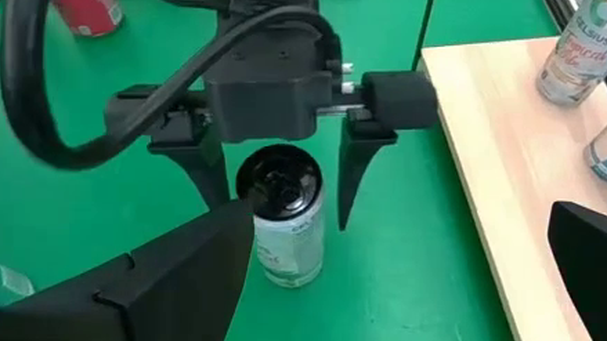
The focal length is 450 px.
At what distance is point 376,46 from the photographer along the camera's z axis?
54.7cm

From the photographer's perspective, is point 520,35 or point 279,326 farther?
point 520,35

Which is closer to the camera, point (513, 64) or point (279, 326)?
point (279, 326)

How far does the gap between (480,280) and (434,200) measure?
0.290ft

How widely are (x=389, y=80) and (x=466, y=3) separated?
1.317 ft

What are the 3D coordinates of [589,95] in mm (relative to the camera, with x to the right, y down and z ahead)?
(304, -79, 435)

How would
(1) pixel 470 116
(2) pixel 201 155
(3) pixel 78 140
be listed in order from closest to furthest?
(2) pixel 201 155, (1) pixel 470 116, (3) pixel 78 140

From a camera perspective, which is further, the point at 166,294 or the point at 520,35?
the point at 520,35

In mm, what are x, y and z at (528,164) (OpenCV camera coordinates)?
(219, -5, 410)

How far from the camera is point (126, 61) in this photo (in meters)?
0.538

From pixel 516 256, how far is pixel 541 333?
0.063m

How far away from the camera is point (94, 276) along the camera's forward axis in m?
0.072

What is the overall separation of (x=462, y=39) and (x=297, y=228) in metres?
0.392

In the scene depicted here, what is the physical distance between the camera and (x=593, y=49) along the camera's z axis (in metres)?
0.364

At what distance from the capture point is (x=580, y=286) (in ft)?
0.289

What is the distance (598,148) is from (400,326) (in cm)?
24.9

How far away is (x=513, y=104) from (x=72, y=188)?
450 mm

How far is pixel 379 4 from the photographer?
582 mm

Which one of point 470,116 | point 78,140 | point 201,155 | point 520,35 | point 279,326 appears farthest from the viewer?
point 520,35

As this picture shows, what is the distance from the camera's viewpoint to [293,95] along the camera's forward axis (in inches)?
7.90

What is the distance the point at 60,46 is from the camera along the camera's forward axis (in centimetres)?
55.1

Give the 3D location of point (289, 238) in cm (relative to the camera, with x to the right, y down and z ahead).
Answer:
(-0.8, 4.3, 29.7)

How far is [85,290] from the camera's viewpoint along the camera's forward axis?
0.221 ft
